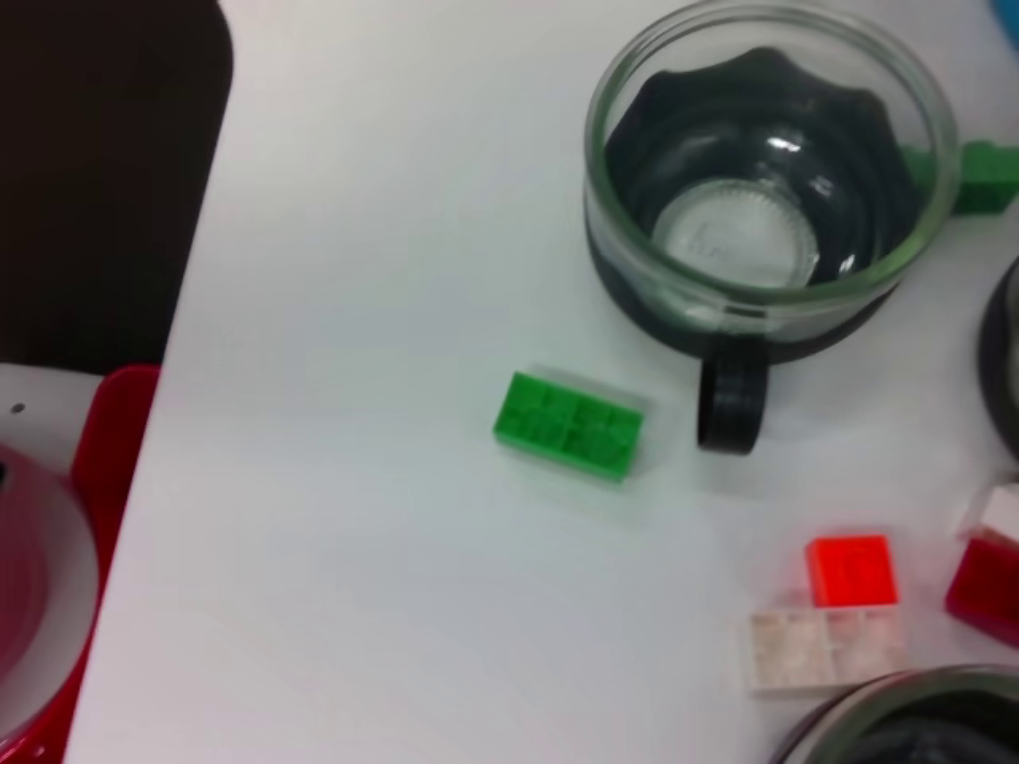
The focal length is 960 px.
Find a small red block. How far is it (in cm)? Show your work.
Position in the image: (851, 569)
Edges: (849, 536), (854, 607)
Size in pixels = √((854 − 849)² + (607 − 536)²) = 71 px
Real size ≈ 1.5 cm
Distance from the camera = focal length × real size / size in pixels = 960 × 1.5 / 71 = 20.3 cm
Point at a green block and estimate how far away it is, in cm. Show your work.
Position in the image: (572, 425)
Edges: (503, 405), (634, 449)
Size in pixels = √((634 − 503)² + (449 − 405)²) = 138 px
Real size ≈ 3.2 cm
Distance from the camera = focal length × real size / size in pixels = 960 × 3.2 / 138 = 22.3 cm
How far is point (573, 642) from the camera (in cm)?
21.7
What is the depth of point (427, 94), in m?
0.27
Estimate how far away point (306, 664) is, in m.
0.22
